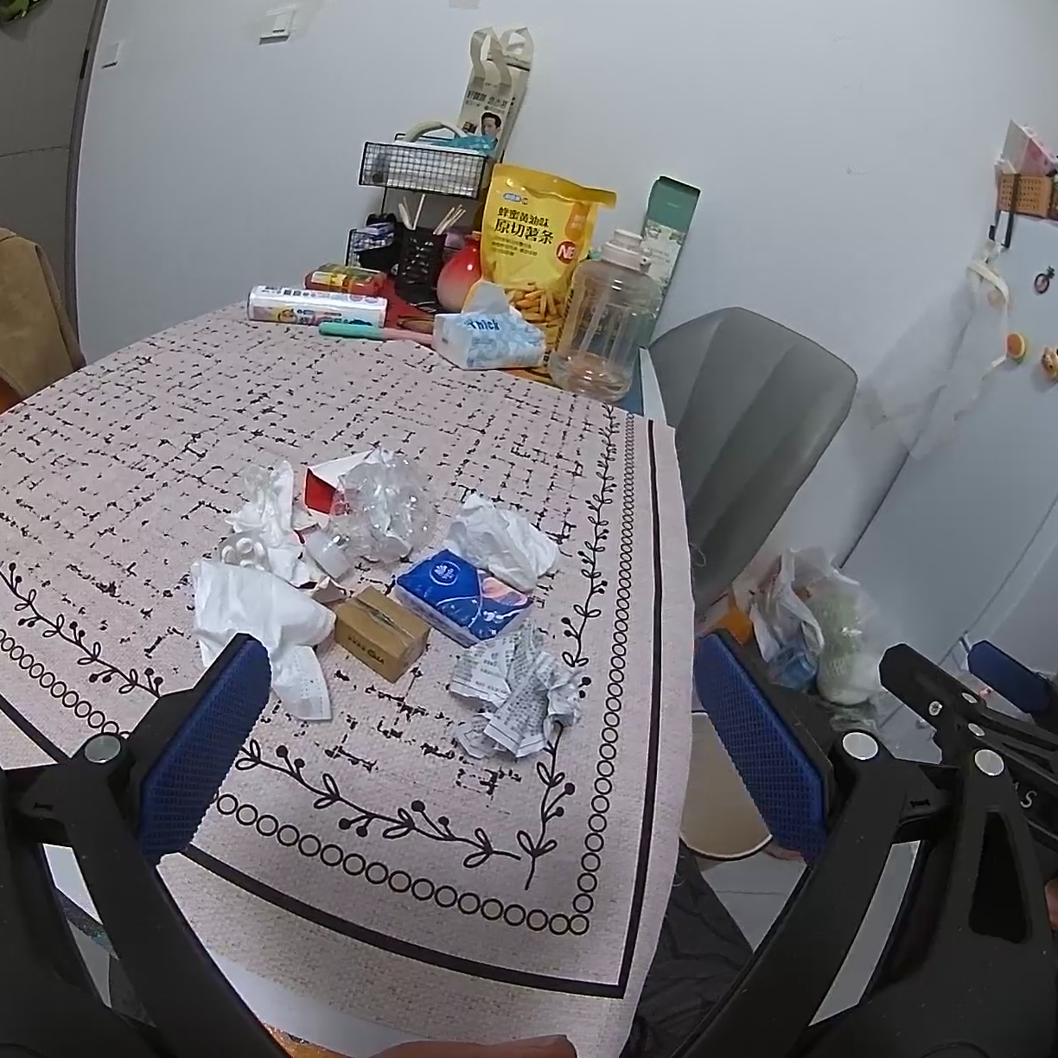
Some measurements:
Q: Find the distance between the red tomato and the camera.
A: No red tomato in this image.
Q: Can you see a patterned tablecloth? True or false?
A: True.
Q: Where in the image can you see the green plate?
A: No green plate in view.
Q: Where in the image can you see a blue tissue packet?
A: 464,596
